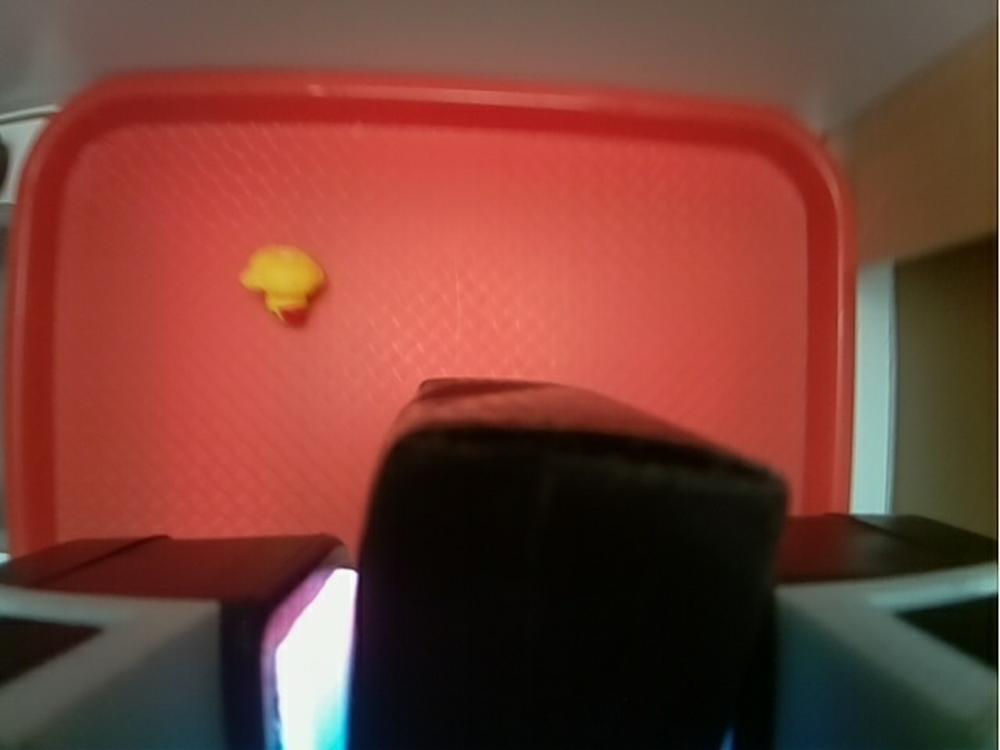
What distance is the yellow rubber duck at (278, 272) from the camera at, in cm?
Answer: 22.3 cm.
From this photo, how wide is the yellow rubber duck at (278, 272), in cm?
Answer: 2.9 cm.
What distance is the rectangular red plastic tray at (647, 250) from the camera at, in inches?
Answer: 10.1 in.
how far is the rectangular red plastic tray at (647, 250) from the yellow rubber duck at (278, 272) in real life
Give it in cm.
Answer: 17.7 cm.
